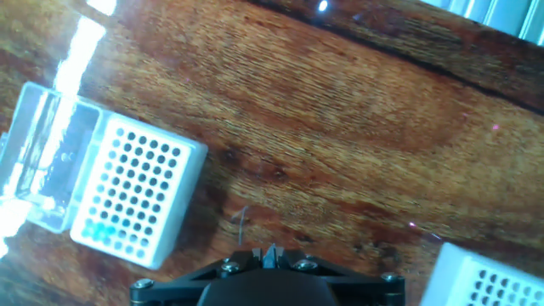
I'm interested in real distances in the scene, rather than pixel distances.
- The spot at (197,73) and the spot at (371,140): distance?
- 7.6 in
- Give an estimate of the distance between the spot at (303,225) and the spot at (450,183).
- 6.2 in
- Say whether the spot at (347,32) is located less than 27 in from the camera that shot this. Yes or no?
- Yes
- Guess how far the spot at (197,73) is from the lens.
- 15.7 in
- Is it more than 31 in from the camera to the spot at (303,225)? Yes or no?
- No
